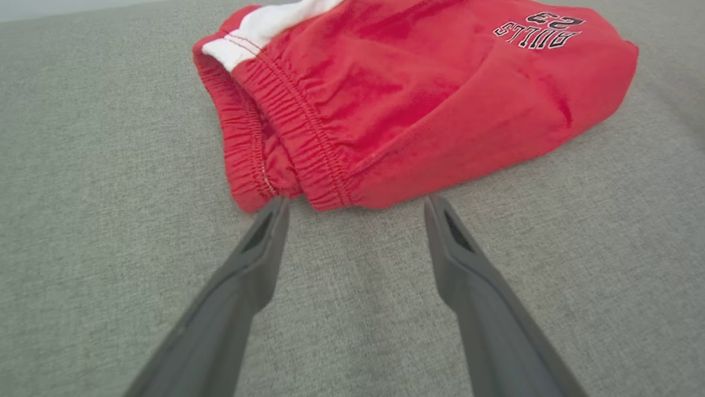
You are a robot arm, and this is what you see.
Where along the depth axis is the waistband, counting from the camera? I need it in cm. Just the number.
14
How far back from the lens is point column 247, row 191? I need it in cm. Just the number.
15
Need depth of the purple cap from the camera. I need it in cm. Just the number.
purple cap not found
